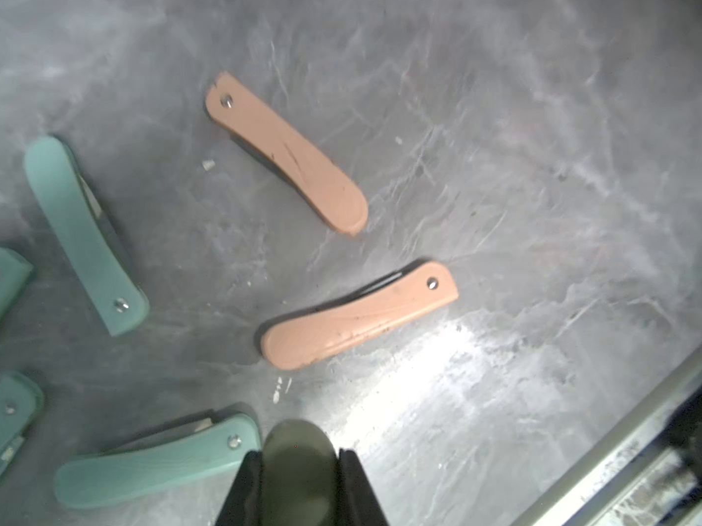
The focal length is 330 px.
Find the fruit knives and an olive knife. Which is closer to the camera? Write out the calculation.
Fruit knives: at (289, 151), depth ~ 16.3 cm
Olive knife: at (299, 499), depth ~ 8.2 cm
Compare the depths: 8.2 < 16.3
Answer: olive knife
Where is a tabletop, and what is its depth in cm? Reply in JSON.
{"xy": [515, 136], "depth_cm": 17.5}
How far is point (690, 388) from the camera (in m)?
0.168
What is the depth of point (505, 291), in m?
0.170
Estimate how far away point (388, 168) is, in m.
0.172
